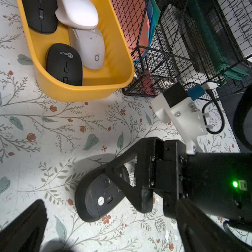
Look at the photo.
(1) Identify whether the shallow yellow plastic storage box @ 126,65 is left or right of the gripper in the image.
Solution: Right
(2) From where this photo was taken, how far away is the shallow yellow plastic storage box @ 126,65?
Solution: 24.8 cm
